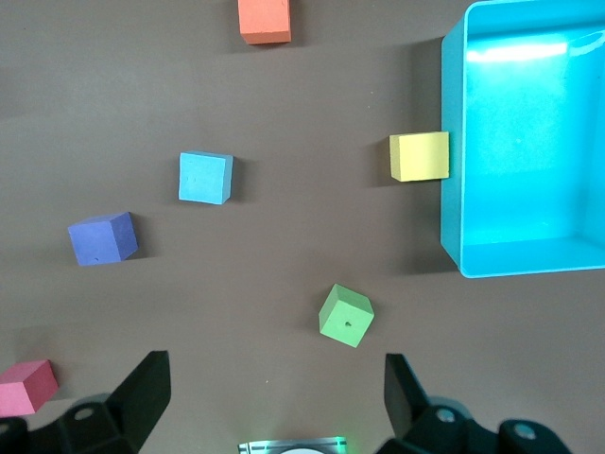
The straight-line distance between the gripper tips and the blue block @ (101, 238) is 43.9 cm.
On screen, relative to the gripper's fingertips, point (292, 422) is lower.
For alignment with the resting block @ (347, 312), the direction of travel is right.
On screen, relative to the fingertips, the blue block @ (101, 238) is higher.
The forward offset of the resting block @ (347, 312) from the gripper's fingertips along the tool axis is 35.9 cm.
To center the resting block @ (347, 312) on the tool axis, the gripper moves 7.6 cm to the right and 10.5 cm down.
